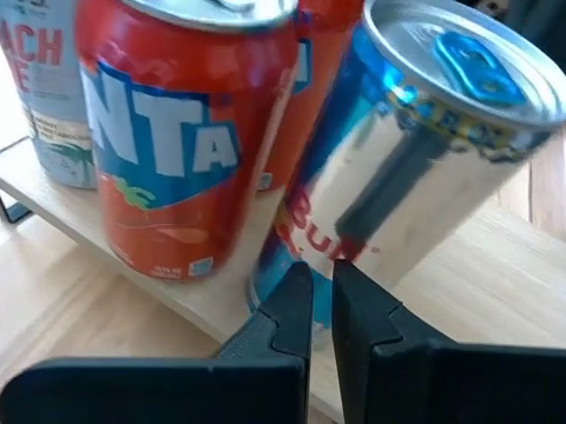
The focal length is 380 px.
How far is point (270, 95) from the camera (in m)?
0.113
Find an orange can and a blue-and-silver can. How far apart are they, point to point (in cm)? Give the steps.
Orange can: at (188, 63), depth ≈ 9.3 cm
Blue-and-silver can: at (453, 99), depth ≈ 7.4 cm
Difference in the image plane ≈ 5.8 cm
Depth difference = 9.3 - 7.4 = 1.9 cm
Distance = sqrt(difference in the image plane^2 + depth difference^2) = sqrt(5.8^2 + 1.9^2) = 6.1 cm
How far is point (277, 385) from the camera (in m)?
0.035
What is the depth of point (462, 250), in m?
0.247
